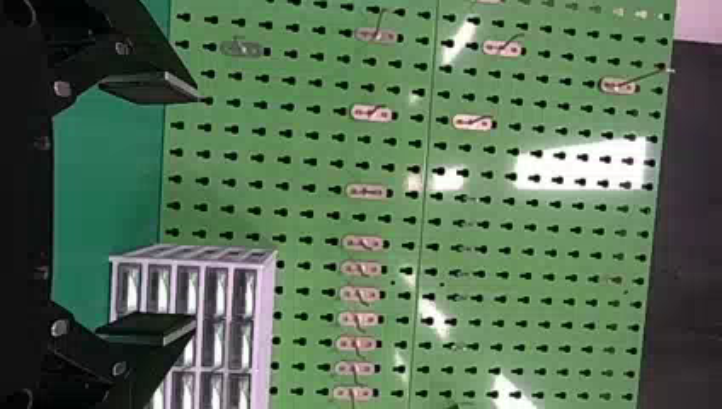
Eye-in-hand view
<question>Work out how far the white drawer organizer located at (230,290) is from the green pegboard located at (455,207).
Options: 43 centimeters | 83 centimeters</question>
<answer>43 centimeters</answer>
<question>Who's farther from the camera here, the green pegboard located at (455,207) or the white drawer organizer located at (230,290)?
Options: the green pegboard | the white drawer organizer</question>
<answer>the green pegboard</answer>
